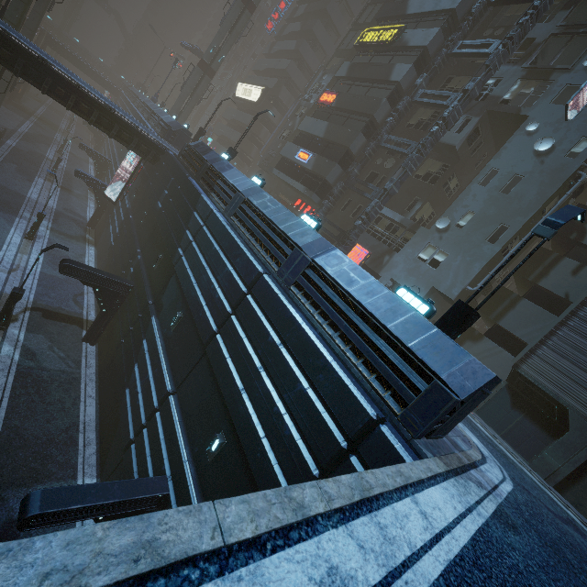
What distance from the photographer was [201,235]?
14102 millimetres

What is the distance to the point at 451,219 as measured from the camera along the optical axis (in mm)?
19609

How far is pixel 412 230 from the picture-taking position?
21.5 meters

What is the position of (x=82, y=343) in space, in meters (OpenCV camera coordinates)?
(-13.06, 3.09, 18.12)

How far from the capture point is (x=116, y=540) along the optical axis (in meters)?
1.54

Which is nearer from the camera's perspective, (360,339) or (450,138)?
(360,339)

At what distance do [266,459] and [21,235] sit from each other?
1058 inches

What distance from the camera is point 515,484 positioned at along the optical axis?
8.31 meters

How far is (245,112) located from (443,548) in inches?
2242

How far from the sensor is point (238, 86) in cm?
4884

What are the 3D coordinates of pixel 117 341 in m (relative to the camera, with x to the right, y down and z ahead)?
(-9.77, 2.68, 16.33)

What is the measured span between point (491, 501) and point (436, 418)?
2107 millimetres

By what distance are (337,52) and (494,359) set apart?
35518 millimetres

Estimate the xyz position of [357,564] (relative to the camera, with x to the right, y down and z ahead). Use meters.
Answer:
(0.54, 2.28, 2.47)

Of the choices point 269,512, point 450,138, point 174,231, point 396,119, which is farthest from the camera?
point 396,119

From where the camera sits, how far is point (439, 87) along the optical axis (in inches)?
950

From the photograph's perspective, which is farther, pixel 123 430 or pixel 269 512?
pixel 123 430

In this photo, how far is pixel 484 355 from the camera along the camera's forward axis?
1716cm

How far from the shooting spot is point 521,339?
16469 millimetres

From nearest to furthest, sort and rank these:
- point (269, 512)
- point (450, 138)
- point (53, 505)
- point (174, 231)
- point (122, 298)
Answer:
point (269, 512) < point (53, 505) < point (174, 231) < point (122, 298) < point (450, 138)

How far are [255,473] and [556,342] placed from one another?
14.1 m

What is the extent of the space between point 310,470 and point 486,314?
16.2 metres

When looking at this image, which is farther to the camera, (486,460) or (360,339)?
(486,460)
